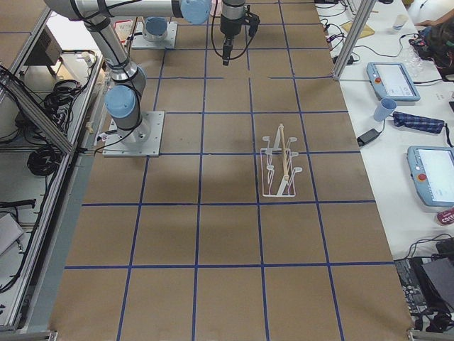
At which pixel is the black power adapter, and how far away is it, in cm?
(372, 133), 130.2 cm
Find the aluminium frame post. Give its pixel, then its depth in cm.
(364, 14), 109.8 cm
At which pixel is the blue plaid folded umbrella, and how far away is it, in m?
(402, 120), 1.325 m
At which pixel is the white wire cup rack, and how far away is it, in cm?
(277, 171), 112.6 cm
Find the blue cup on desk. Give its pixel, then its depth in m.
(386, 106), 1.303 m
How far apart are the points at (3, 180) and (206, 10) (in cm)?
199.5
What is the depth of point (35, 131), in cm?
199.4
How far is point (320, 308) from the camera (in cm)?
87.4
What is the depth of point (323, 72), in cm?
143.7
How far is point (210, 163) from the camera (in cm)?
115.3
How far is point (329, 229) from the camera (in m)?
1.00
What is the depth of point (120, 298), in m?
0.89
